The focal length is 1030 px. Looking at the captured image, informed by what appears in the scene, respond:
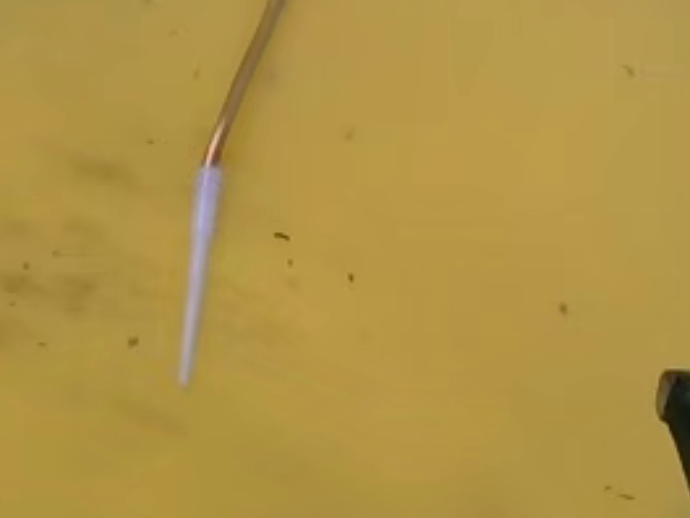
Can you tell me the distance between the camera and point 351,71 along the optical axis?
23.2 cm

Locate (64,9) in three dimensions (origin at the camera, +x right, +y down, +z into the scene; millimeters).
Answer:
(-61, -55, 220)

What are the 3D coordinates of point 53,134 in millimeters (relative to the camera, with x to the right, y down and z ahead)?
(-61, -26, 210)

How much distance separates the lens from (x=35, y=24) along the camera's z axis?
21.7cm

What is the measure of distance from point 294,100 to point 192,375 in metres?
0.07

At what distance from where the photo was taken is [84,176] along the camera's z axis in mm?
209

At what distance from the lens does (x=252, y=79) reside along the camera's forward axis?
226 mm

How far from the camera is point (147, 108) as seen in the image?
0.22 meters

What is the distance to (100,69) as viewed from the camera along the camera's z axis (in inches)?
8.56

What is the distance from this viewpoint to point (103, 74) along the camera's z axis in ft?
0.71

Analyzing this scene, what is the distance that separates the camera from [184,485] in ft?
0.63

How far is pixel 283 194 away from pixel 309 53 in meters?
0.04

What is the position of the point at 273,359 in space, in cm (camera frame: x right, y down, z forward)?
(-1.5, 2.1, 20.5)

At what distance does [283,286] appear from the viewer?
0.21 metres
